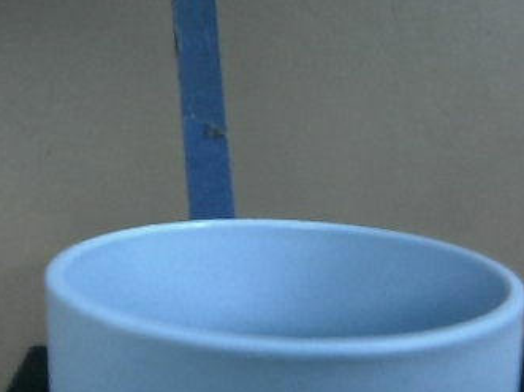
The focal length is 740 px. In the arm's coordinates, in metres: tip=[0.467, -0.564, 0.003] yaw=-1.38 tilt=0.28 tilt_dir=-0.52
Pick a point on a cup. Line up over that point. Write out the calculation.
Cup: at (277, 383)
Spot straight below the gripper: (279, 362)
Offset right in the picture ≈ -0.016 m
Offset up in the picture ≈ 0.013 m (as if seen from straight overhead; perspective puts the point's pixel below the landing spot)
Picture right, in the arm's axes = (cos(yaw), sin(yaw)) = (cos(-1.38), sin(-1.38)) = (0.190, -0.982)
Picture up, in the arm's axes = (-sin(yaw), cos(yaw)) = (0.982, 0.190)
Move = offset right · picture right + offset up · picture up = -0.016 · (0.190, -0.982) + 0.013 · (0.982, 0.190) = (0.010, 0.018) m
Target = tip + move = (0.467, -0.564) + (0.010, 0.018) = (0.477, -0.546) m
Length of the move = √(0.010² + 0.018²) = 0.021 m
Lined up before the move (within 0.02 m)? 0.021 ≥ 0.02, so no
